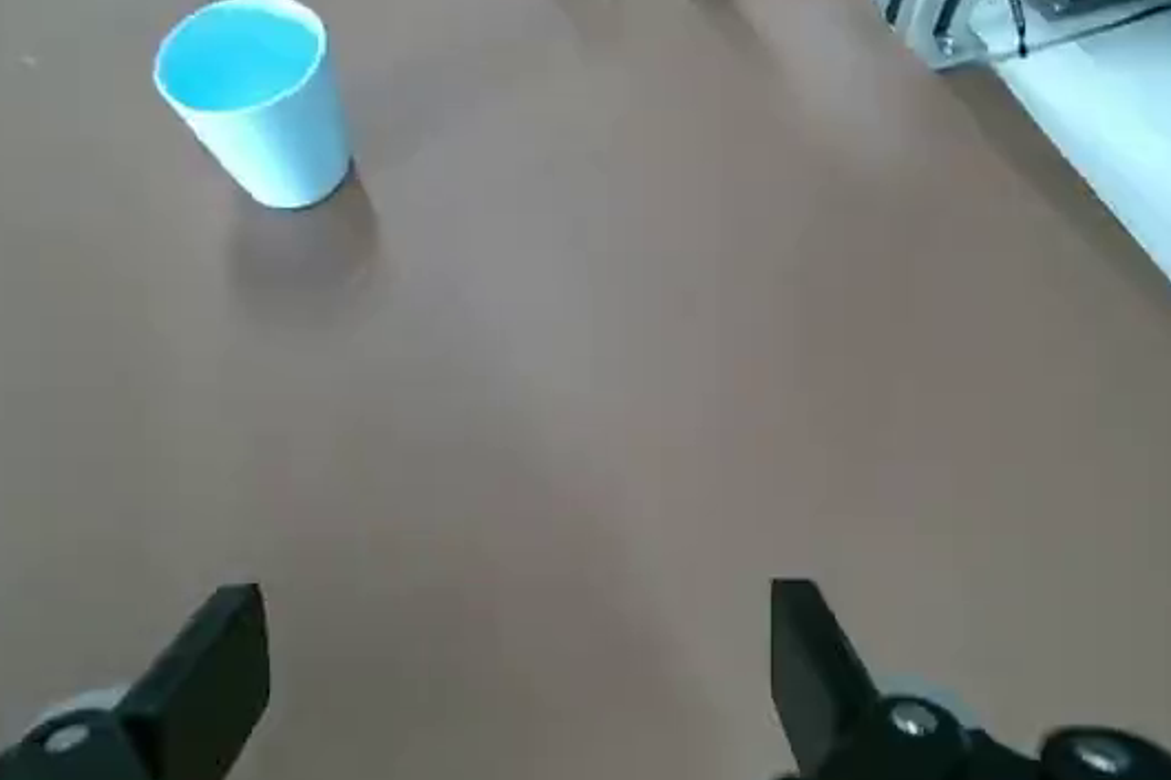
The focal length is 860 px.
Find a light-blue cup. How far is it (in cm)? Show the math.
Position in the image: (244, 71)
Opposite edges: (201, 10), (341, 178)
Size in the image = √((341 - 201)² + (178 - 10)²) = 219 px
True size ≈ 10.1 cm
Depth = focal length × true size / size in the image = 860 × 10.1 / 219 = 39.7 cm
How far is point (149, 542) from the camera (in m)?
0.35
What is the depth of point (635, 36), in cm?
49.7
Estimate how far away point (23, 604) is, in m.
0.34
